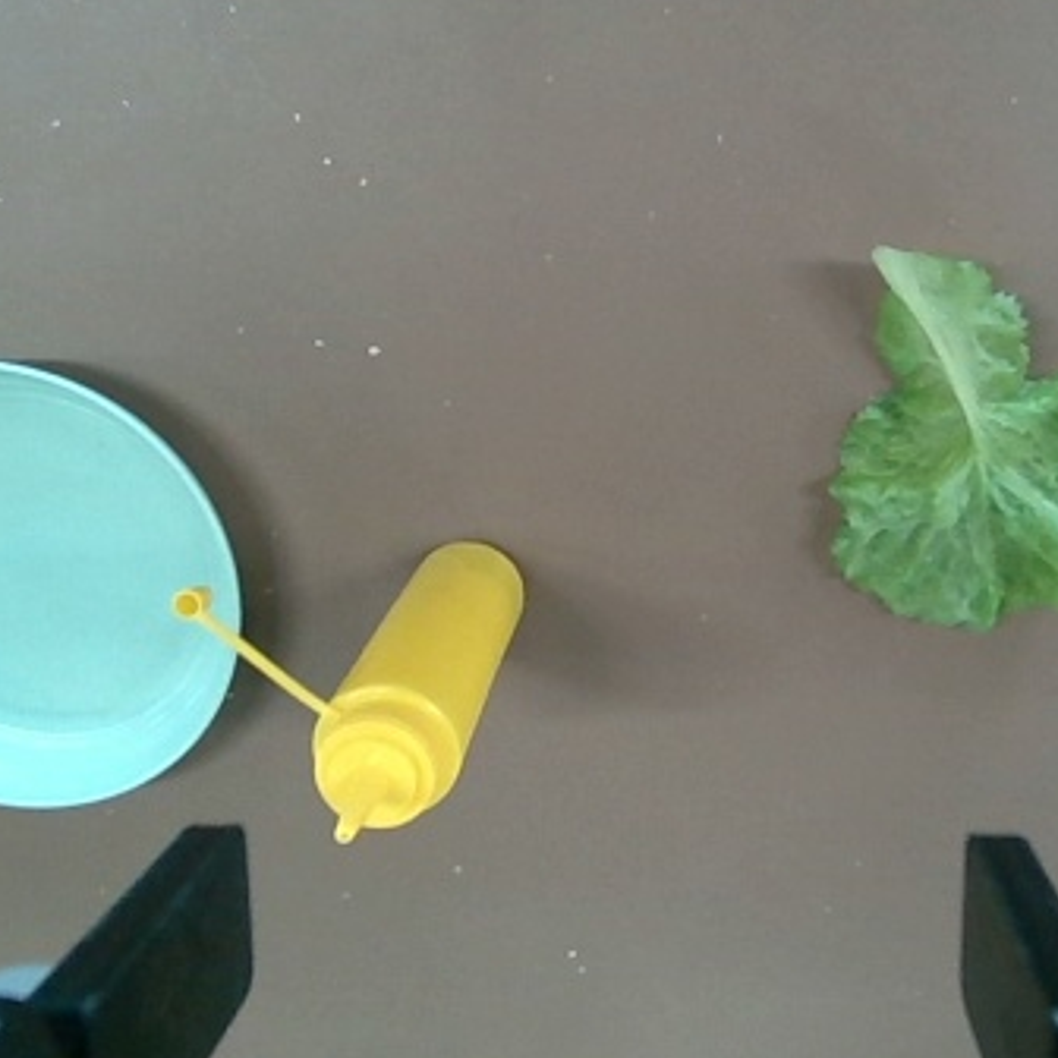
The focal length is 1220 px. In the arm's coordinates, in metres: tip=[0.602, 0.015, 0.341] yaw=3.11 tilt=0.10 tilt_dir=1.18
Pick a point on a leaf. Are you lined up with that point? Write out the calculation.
Leaf: at (974, 473)
Going straight down, the gripper lands at: (694, 385)
Error right in the image: about 0.112 m
Error up in the image: about -0.031 m
Image right, in the arm's axes = (cos(yaw), sin(yaw)) = (cos(3.11), sin(3.11)) = (-1.000, 0.032)
Image up, in the arm's axes = (-sin(yaw), cos(yaw)) = (-0.032, -1.000)
Move = error right * image right + error up * image up = 0.112 * (-1.000, 0.032) + (-0.031) * (-0.032, -1.000) = (-0.111, 0.035) m
Goal = tip + move = (0.602, 0.015) + (-0.111, 0.035) = (0.491, 0.050) m
Distance to move = sqrt((-0.111)^2 + 0.035^2) = 0.116 m
Lined up (within 0.02 m)? 0.116 >= 0.02, so no
